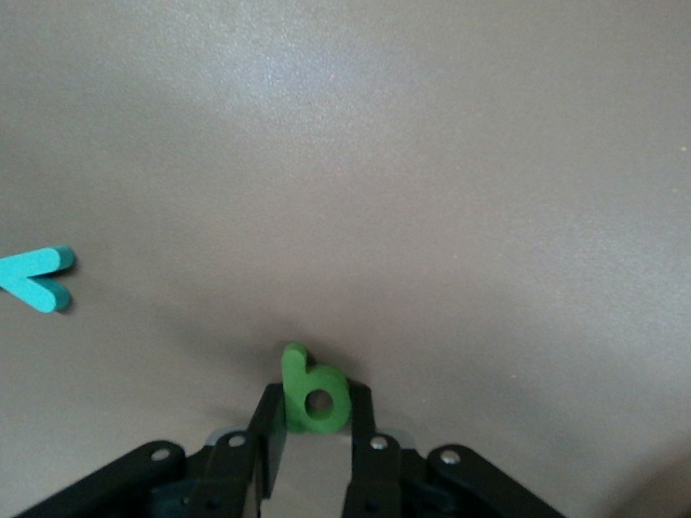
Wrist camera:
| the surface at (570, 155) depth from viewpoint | 144 millimeters. |
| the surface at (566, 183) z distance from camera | 145 millimeters. |
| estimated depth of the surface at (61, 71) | 144 millimeters. |
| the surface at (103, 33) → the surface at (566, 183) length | 168 millimeters. |
